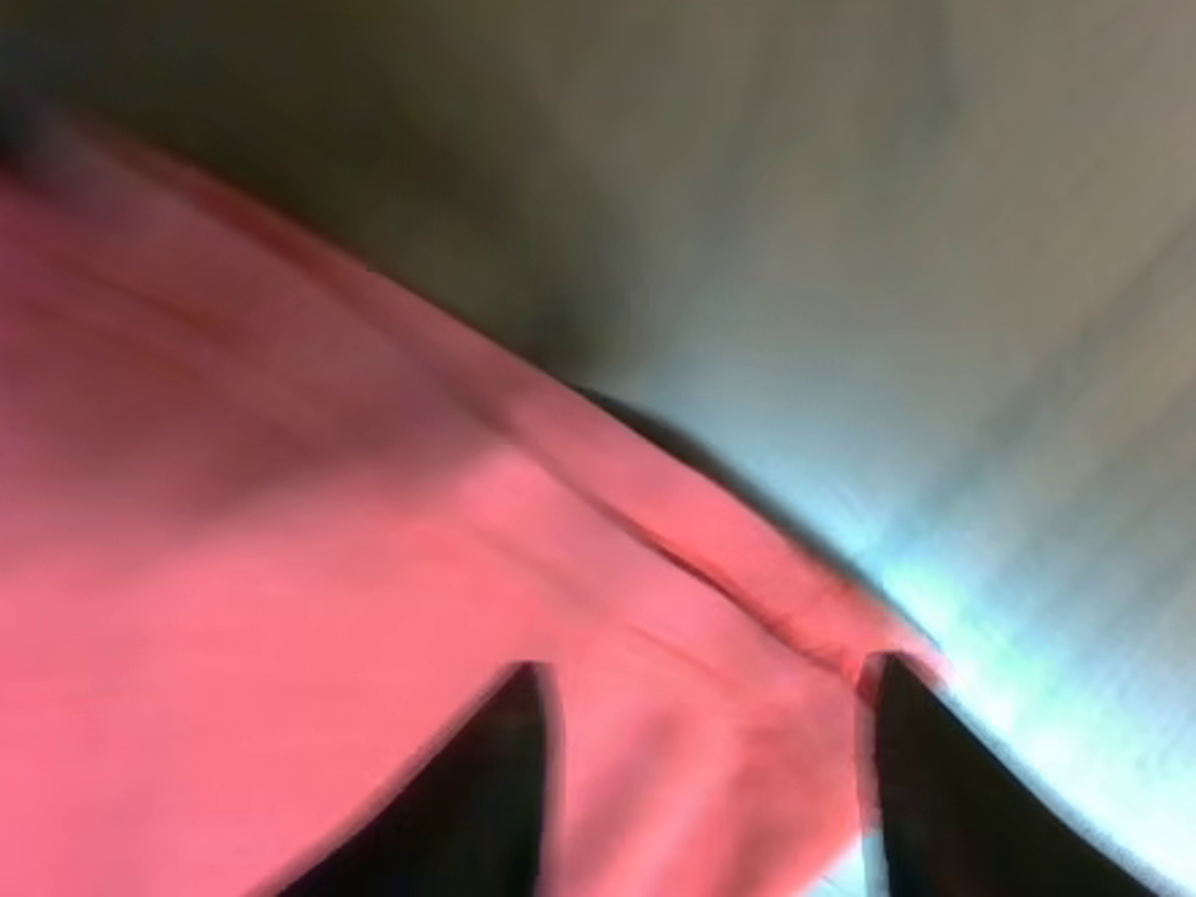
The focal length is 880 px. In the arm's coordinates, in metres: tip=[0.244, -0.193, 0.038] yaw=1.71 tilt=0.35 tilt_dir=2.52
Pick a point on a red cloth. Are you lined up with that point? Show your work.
Red cloth: pixel (241, 507)
Spot straight below the gripper: (626, 564)
Offset right in the image ≈ -0.058 m
Offset up in the image ≈ 0.013 m
Image right, in the arm's axes = (cos(yaw), sin(yaw)) = (cos(1.71), sin(1.71)) = (-0.139, 0.990)
Image up, in the arm's axes = (-sin(yaw), cos(yaw)) = (-0.990, -0.139)
Move = offset right · image right + offset up · image up = -0.058 · (-0.139, 0.990) + 0.013 · (-0.990, -0.139) = (-0.005, -0.059) m
Target = tip + move = (0.244, -0.193) + (-0.005, -0.059) = (0.239, -0.252) m
Length of the move = √((-0.005)² + (-0.059)²) = 0.059 m
Lined up (within 0.02 m)? 0.059 ≥ 0.02, so no
